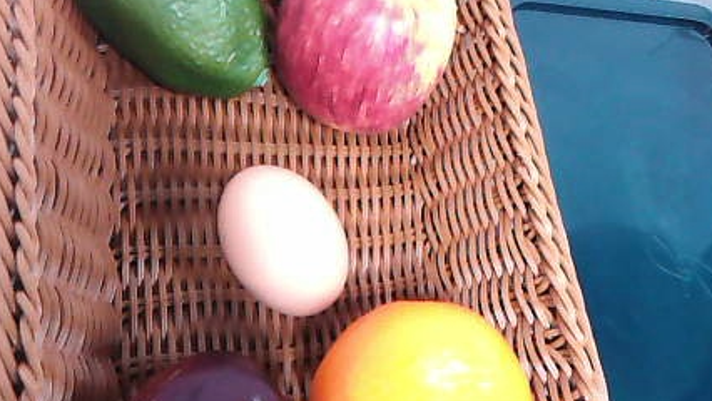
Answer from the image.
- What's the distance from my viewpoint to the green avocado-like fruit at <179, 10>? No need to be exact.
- Somewhere near 11 in.
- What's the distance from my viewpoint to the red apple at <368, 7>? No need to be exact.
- Somewhere near 11 in.
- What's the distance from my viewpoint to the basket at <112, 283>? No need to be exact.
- Somewhere near 11 in.
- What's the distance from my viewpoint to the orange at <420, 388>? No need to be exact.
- Somewhere near 10 in.
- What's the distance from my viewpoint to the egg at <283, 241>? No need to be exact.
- Somewhere near 11 in.
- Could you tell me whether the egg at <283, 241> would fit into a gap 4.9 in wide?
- yes
